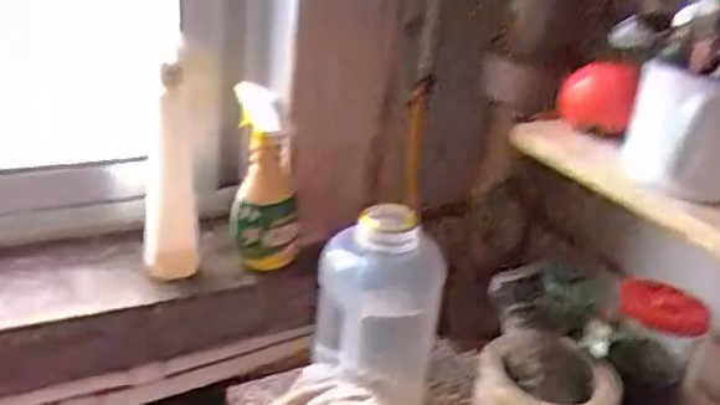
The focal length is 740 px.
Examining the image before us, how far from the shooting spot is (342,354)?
74.2 cm

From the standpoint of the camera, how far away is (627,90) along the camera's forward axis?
0.60 meters

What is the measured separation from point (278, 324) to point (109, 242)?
219mm

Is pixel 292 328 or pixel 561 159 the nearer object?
pixel 561 159

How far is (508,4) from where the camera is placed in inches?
32.31

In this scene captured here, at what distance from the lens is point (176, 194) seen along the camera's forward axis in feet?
3.17

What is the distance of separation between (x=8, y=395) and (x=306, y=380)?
30.1 centimetres

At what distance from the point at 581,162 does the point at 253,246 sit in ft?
1.19

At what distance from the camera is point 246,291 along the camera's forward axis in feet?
2.71

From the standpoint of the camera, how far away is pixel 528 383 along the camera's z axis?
68.1 cm

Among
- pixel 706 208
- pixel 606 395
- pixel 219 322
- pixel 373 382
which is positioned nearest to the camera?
pixel 706 208

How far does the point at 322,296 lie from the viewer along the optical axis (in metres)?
0.75

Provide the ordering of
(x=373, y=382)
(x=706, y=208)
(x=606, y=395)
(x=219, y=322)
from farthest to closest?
(x=219, y=322)
(x=373, y=382)
(x=606, y=395)
(x=706, y=208)

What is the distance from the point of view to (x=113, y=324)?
76.7 centimetres

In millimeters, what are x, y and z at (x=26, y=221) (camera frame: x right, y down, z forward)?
(-373, 22, 824)

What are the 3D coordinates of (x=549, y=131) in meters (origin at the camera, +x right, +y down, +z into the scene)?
(0.171, -0.064, 0.664)

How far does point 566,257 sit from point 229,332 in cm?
38.7

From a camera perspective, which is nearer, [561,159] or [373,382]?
[561,159]

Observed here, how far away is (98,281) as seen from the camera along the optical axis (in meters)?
0.81

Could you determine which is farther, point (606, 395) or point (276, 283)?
point (276, 283)

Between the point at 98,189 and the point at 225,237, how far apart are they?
154mm

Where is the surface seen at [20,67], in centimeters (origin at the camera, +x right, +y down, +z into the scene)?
(-30.3, -12.0, 65.6)

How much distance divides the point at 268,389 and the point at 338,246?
0.622 feet
